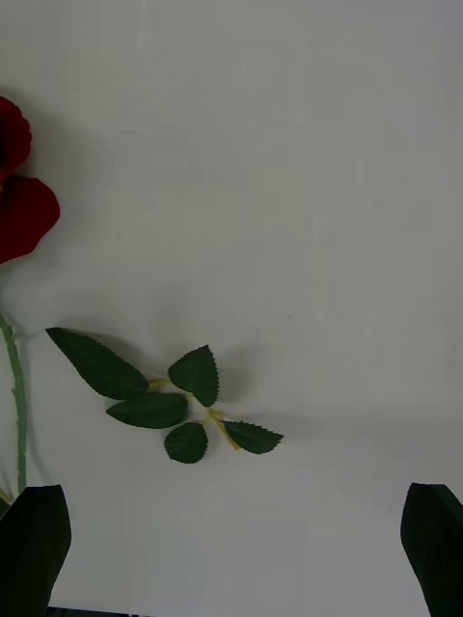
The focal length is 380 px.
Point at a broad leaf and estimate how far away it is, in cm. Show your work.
Pixel: (101, 369)
Edges: (48, 330), (137, 395)
Apparent span = √((137 − 48)² + (395 − 330)²) = 110 px
Real span ≈ 7.1 cm
Distance = focal length × real span / apparent span = 380 × 7.1 / 110 = 24.5 cm
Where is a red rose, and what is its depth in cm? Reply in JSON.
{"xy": [24, 210], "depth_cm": 19.7}
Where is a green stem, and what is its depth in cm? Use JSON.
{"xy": [19, 392], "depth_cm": 26.7}
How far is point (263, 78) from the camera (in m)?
0.169
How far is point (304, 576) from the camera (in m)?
0.292
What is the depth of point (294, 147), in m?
0.177
